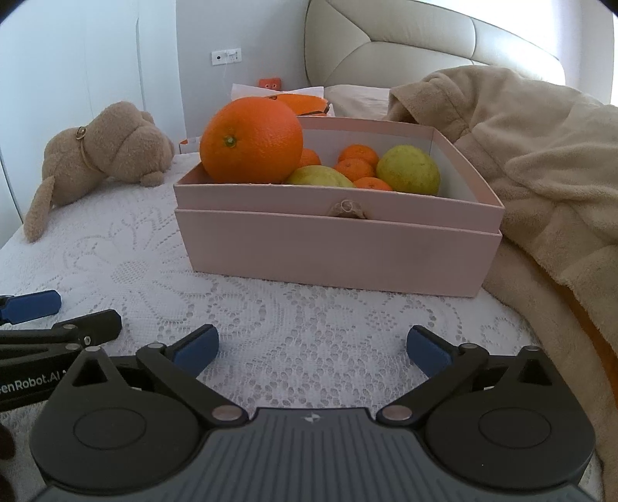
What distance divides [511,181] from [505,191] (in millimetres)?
12

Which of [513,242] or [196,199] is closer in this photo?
[196,199]

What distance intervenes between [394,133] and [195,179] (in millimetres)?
227

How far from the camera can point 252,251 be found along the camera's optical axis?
17.8 cm

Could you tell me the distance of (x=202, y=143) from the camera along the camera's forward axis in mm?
164

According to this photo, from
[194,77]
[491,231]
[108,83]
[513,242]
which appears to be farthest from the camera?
[194,77]

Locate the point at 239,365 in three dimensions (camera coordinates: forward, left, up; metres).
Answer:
(0.140, 0.039, -0.055)

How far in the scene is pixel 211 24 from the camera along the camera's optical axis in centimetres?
113.0

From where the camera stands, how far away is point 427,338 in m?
0.112

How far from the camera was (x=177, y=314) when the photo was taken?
0.166 metres

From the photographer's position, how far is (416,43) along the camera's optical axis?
1.131 m

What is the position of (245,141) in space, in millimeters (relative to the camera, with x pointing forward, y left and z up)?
(153, 39, 68)

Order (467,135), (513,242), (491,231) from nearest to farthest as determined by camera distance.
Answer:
1. (491,231)
2. (513,242)
3. (467,135)

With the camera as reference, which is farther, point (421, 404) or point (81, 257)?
point (81, 257)

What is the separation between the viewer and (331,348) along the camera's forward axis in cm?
15.0

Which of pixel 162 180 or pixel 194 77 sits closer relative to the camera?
pixel 162 180

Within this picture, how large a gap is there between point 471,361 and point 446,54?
1.733 metres

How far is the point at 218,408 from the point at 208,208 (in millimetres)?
132

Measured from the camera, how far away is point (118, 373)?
6.1 centimetres

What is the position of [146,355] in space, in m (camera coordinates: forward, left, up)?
(0.075, 0.052, -0.030)

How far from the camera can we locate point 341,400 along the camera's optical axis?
0.409ft

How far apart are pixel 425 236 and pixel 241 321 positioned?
0.380ft

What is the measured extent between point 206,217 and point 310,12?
151.8 centimetres
